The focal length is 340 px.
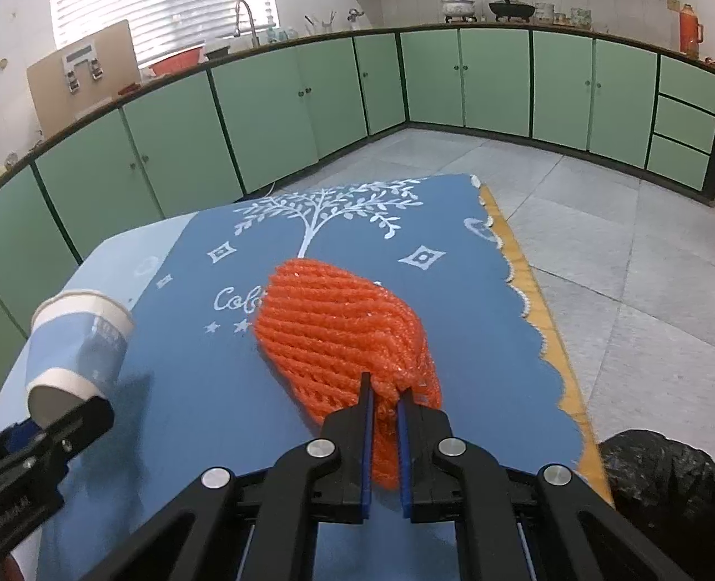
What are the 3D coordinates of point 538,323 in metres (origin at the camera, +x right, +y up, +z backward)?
(0.114, -0.021, -0.193)

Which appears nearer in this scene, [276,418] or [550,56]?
[276,418]

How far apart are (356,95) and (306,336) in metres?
2.12

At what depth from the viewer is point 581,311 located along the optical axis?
798 mm

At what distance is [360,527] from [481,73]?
225.5 centimetres

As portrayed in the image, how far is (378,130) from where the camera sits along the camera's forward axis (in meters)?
2.13

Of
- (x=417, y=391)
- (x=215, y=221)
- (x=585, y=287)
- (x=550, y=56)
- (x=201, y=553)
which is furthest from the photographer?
(x=550, y=56)

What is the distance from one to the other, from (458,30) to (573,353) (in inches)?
77.52

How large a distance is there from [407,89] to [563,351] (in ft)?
8.09

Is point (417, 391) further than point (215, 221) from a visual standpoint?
No

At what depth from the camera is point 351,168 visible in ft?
5.97

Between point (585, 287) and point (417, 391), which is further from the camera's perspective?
point (585, 287)

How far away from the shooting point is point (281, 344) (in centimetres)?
15.1

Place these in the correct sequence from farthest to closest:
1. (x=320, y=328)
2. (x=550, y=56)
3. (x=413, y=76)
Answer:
(x=413, y=76)
(x=550, y=56)
(x=320, y=328)

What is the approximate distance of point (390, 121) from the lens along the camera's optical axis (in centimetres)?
219.3

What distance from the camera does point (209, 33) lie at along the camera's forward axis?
4.934ft

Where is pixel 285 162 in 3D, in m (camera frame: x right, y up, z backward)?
(-0.397, 0.690, -1.729)

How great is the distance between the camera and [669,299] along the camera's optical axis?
73.8cm

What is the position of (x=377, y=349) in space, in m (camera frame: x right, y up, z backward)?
(0.007, -0.021, -0.120)

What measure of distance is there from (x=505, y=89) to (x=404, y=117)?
0.82 meters

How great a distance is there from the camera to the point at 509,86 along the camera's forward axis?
1.62 metres

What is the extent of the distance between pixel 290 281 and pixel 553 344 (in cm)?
15.5

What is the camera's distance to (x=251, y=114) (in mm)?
1465
